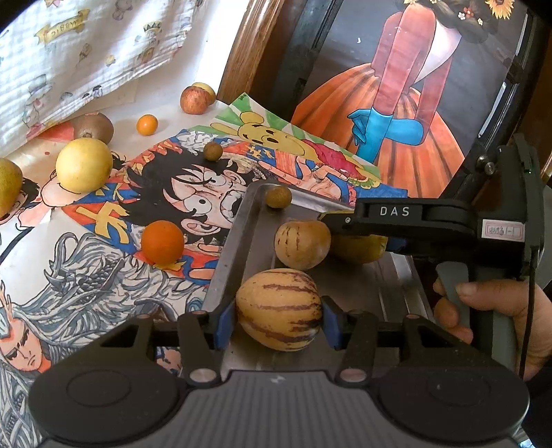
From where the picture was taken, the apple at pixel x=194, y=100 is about 42.4 centimetres away.
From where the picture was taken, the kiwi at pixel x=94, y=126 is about 22.5 centimetres away.
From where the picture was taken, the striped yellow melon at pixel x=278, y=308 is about 12.4 centimetres away.
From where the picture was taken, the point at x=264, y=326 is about 12.5 centimetres away.
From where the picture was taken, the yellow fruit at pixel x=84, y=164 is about 17.2 centimetres away.
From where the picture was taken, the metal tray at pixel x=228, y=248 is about 19.9 centimetres away.
